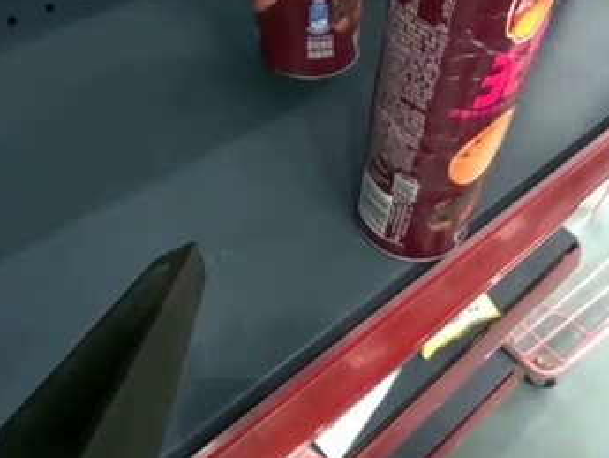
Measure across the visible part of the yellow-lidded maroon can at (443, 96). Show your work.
Real size ≈ 6.0 cm
Opposite edges: (380, 73), (509, 121)
Apparent size = √((509 - 380)² + (121 - 73)²) = 138 px
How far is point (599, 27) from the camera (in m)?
0.47
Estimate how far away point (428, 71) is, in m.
0.23
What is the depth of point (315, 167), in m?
0.35
